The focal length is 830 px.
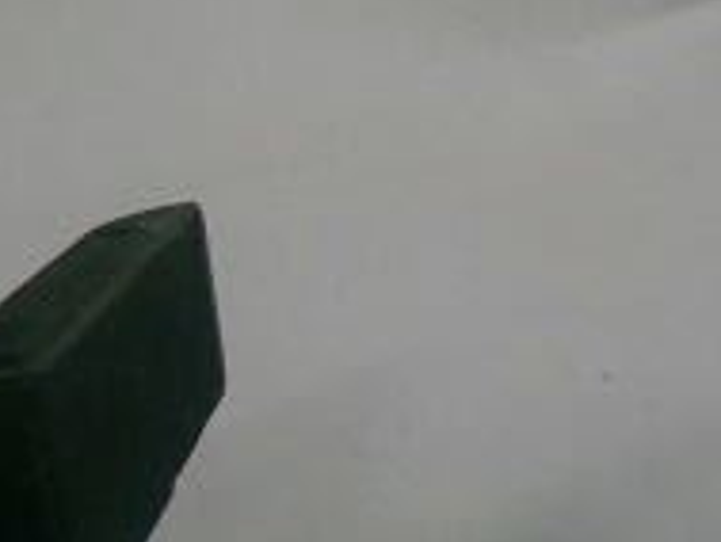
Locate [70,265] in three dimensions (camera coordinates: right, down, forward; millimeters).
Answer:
(-29, 0, 91)

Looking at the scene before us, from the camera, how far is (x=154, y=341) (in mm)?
90

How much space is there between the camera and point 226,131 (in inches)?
9.23

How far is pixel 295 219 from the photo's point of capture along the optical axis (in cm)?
20.5

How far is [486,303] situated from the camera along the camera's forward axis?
0.179m

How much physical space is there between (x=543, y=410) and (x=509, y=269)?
0.040 metres

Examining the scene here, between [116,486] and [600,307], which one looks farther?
[600,307]

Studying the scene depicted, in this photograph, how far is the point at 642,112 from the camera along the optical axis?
0.226 m

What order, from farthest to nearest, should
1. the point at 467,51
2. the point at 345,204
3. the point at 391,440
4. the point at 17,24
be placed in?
the point at 17,24 → the point at 467,51 → the point at 345,204 → the point at 391,440

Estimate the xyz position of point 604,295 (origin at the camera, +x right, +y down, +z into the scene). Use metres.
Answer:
(0.054, 0.005, 0.178)

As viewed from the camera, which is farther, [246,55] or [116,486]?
[246,55]

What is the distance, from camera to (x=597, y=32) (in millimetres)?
259

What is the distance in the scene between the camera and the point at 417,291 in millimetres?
184

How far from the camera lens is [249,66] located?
10.13 inches

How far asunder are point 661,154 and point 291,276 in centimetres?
10.2

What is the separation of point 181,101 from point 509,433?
0.470ft

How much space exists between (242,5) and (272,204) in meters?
0.104

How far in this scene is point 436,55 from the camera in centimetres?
25.5

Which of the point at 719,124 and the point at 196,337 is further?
the point at 719,124

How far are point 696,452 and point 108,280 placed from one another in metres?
0.111

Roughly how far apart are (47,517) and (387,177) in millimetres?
152

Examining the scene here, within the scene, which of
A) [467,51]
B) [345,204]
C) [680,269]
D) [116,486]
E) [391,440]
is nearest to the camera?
[116,486]

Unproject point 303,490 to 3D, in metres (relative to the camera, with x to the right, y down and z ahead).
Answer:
(-0.010, 0.040, 0.151)
